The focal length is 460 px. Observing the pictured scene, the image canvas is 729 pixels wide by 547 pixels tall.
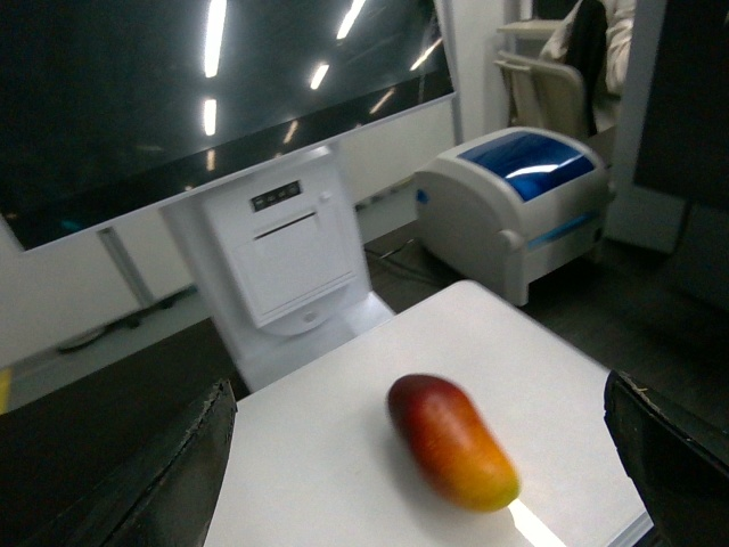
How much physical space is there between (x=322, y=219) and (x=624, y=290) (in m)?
0.422

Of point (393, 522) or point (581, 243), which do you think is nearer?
point (393, 522)

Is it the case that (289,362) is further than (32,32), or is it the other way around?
(289,362)

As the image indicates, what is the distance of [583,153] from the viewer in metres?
0.576

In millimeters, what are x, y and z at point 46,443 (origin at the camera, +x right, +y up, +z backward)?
(-407, -196, -561)

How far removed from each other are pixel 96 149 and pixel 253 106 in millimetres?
114

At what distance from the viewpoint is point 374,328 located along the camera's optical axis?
0.499 metres

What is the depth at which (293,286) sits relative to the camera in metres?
0.465

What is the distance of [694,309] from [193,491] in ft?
2.112

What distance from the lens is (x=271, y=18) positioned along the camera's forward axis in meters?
0.341

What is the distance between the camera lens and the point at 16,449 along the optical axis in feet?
1.842

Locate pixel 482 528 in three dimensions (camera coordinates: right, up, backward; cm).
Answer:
(7.4, -16.9, -31.7)

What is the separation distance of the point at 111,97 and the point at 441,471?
0.337m

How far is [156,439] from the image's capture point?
0.079m

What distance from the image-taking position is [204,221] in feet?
1.309

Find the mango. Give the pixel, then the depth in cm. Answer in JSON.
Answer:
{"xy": [450, 442], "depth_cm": 31.1}

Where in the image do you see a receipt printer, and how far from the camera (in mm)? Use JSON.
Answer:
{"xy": [275, 244], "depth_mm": 432}

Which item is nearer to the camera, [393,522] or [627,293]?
[393,522]

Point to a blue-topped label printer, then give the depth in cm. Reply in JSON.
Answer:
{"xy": [513, 205], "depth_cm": 53.4}

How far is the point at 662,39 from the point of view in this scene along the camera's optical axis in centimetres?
42.4
